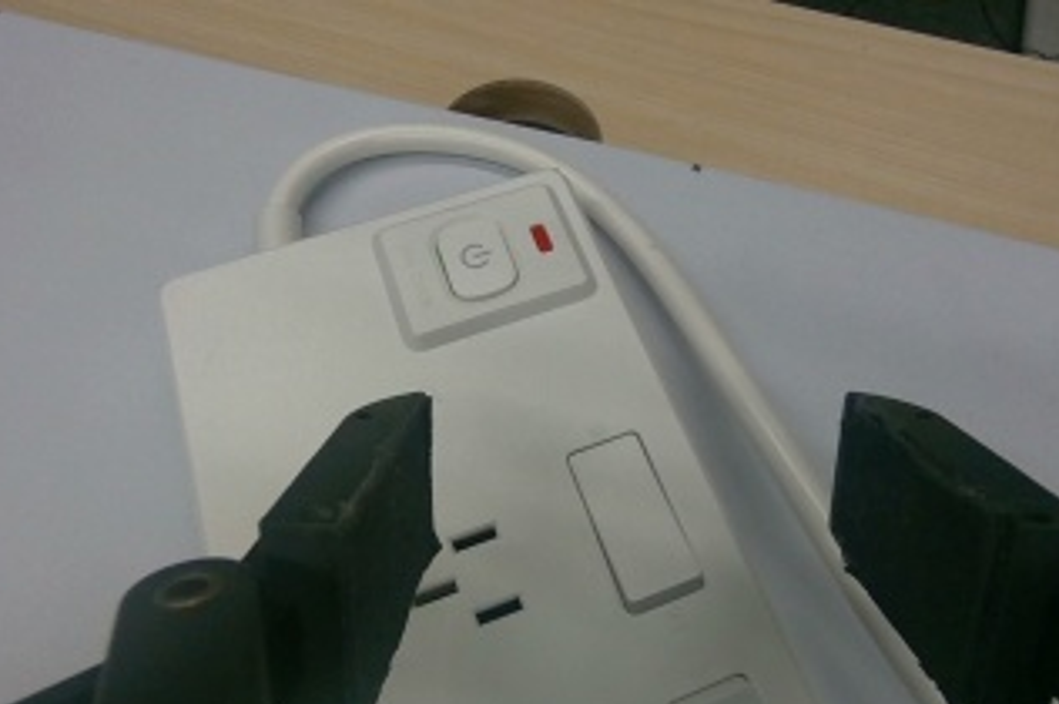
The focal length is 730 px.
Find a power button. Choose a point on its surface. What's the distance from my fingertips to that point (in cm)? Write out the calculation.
Where the fingertips would meet: pixel (626, 443), depth ≈ 11.2 cm
Power button: pixel (474, 253), depth ≈ 14.3 cm
Forward = object depth - fingertip depth = 14.3 - 11.2 = 3.1 cm
Right of the fingertips ≈ -2.7 cm
Down from the fingertips ≈ -3.6 cm
Straight-line distance = √(forward² + right² + down²) = √(3.1² + (-2.7)² + (-3.6)²) = 5.5 cm
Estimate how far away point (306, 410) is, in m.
0.13
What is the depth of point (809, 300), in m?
0.17
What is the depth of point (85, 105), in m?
0.19
